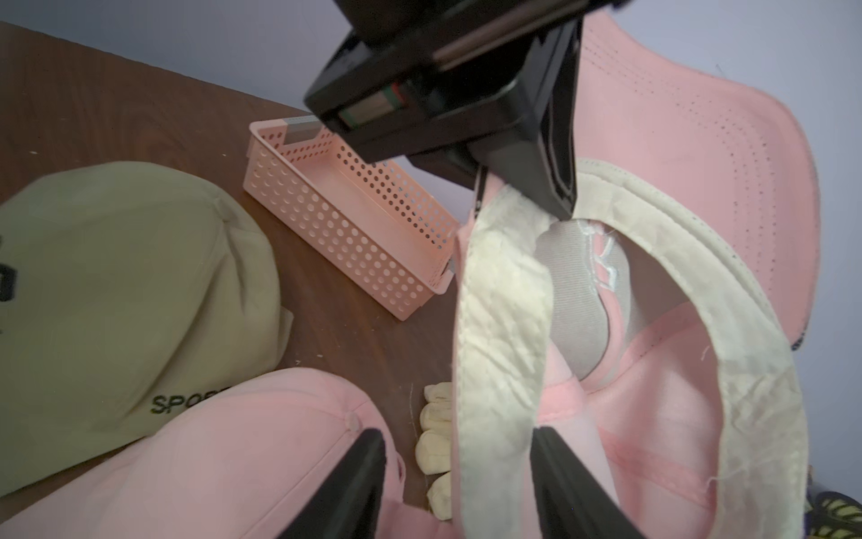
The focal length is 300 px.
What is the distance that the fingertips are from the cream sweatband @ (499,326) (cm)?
It's 3.8 centimetres.
